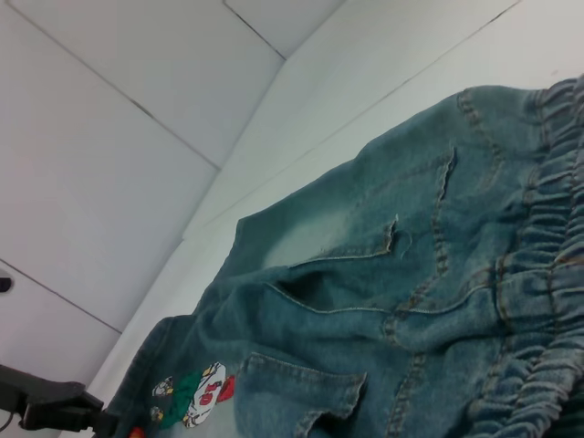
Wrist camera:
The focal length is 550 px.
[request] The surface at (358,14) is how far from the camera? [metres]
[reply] I'd say 1.021m.
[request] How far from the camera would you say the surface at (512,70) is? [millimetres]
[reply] Maybe 421mm.
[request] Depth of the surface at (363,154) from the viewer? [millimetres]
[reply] Close to 467mm.
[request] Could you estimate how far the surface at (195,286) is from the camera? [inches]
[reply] Depth: 29.9in.
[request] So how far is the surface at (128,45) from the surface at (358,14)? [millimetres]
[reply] It comes to 450mm.
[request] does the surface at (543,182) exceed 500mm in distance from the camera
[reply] no
